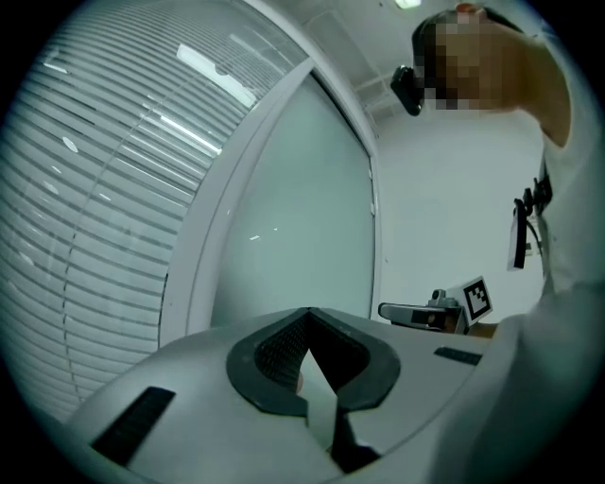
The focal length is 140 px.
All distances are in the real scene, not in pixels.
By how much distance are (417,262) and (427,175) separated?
0.861 metres

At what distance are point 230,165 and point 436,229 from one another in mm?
1335

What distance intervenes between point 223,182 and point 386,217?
4.197 feet

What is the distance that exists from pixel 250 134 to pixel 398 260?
117.5 cm

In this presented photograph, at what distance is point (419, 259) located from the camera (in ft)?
2.920

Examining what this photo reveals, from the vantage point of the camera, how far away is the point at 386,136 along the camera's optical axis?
146.5 centimetres

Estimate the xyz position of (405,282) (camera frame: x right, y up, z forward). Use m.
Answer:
(0.743, -0.303, 0.895)

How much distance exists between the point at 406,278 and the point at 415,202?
66.2 centimetres

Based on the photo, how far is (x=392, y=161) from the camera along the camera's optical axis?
1301 mm

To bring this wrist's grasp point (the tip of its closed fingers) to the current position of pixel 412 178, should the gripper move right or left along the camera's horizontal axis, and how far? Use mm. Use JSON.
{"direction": "right", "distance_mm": 1044}

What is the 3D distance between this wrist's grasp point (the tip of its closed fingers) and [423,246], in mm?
1203

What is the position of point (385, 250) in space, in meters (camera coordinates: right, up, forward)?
(0.661, -0.075, 1.061)

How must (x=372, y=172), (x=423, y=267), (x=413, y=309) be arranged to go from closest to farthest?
(x=413, y=309) → (x=423, y=267) → (x=372, y=172)

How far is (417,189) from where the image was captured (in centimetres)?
105.8

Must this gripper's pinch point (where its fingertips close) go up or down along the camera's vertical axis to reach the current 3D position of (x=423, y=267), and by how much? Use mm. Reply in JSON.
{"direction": "down", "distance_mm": 146}

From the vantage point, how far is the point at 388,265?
1.003 m

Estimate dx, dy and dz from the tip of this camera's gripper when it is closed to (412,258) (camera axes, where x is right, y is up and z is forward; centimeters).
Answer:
(81.4, -8.0, 80.9)

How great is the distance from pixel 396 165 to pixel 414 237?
2.753 feet

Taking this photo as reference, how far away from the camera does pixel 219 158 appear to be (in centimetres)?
20.5

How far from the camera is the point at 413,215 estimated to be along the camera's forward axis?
3.337 feet

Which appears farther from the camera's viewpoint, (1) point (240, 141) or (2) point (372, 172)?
(2) point (372, 172)

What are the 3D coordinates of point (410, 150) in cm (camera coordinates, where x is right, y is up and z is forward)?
(119.3, 100.5, 120.9)

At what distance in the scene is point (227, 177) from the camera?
0.697 ft

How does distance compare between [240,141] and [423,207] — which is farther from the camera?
[423,207]

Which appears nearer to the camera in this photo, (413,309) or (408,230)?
(413,309)

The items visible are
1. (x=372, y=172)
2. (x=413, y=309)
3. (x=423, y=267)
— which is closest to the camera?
(x=413, y=309)

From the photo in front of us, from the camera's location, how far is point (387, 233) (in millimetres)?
1098
